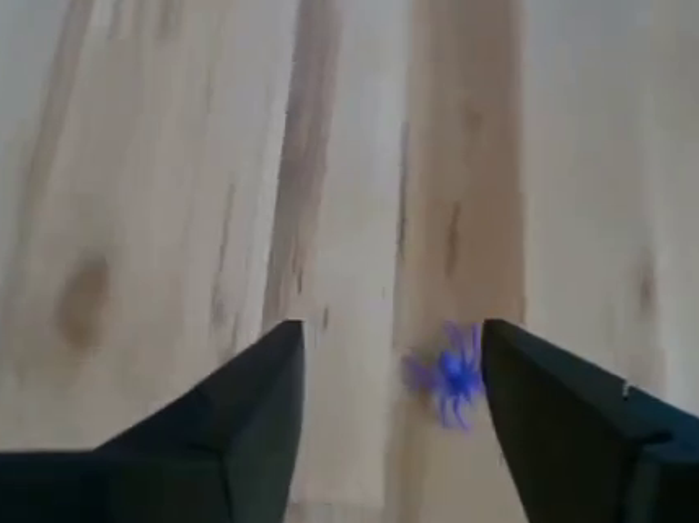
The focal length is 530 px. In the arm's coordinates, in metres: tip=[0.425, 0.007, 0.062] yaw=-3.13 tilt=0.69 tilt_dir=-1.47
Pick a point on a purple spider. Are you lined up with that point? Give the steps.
Purple spider: pixel (450, 380)
Going straight down, the gripper lands at: (397, 373)
Gap right in the image ≈ 0.018 m
Gap up in the image ≈ -0.002 m
Image right, in the arm's axes = (cos(yaw), sin(yaw)) = (cos(-3.13), sin(-3.13)) = (-1.000, -0.012)
Image up, in the arm's axes = (-sin(yaw), cos(yaw)) = (0.012, -1.000)
Move = gap right × image right + gap up × image up = 0.018 × (-1.000, -0.012) + (-0.002) × (0.012, -1.000) = (-0.018, 0.002) m
Target = tip + move = (0.425, 0.007) + (-0.018, 0.002) = (0.407, 0.009) m
Distance to move = √((-0.018)² + 0.002²) = 0.018 m
Lined up (within 0.02 m)? 0.018 < 0.02, so yes
